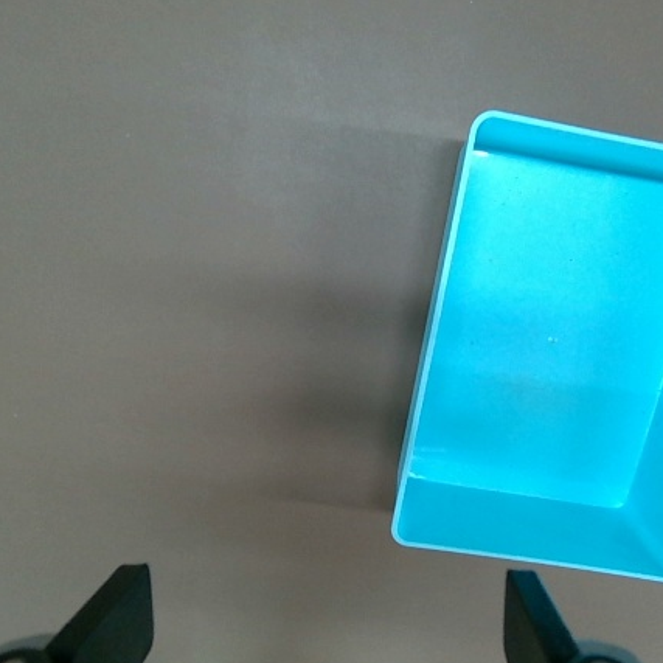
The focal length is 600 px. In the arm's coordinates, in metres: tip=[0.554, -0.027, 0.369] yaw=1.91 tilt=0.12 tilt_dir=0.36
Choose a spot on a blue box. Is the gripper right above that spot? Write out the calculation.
Blue box: pixel (615, 269)
Going straight down, the gripper lands at: (355, 334)
Offset right in the picture ≈ 0.220 m
Offset up in the picture ≈ 0.053 m
Picture right, in the arm's axes = (cos(yaw), sin(yaw)) = (cos(1.91), sin(1.91)) = (-0.333, 0.943)
Picture up, in the arm's axes = (-sin(yaw), cos(yaw)) = (-0.943, -0.333)
Move = offset right · picture right + offset up · picture up = 0.220 · (-0.333, 0.943) + 0.053 · (-0.943, -0.333) = (-0.123, 0.190) m
New position = tip + move = (0.554, -0.027) + (-0.123, 0.190) = (0.431, 0.163) m
Distance to move = √((-0.123)² + 0.190²) = 0.226 m
Lined up (within 0.02 m)? 0.226 ≥ 0.02, so no
